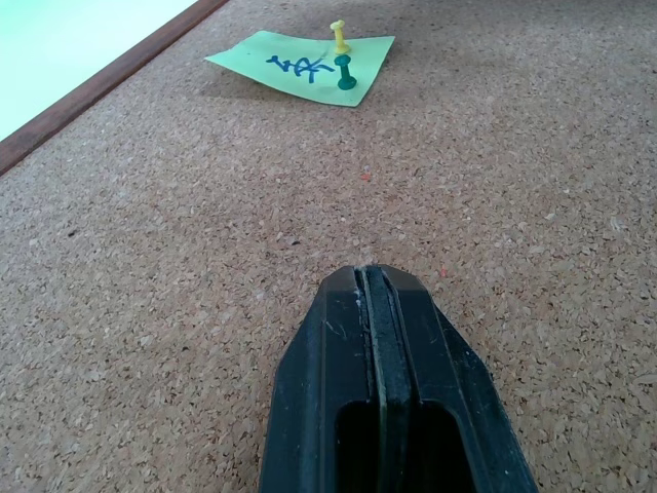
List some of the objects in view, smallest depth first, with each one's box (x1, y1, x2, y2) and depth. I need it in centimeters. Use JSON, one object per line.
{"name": "green push pin", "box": [335, 54, 356, 90], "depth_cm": 17.2}
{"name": "green sticky note", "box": [206, 31, 394, 107], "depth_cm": 18.4}
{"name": "yellow push pin", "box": [331, 20, 350, 54], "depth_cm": 18.8}

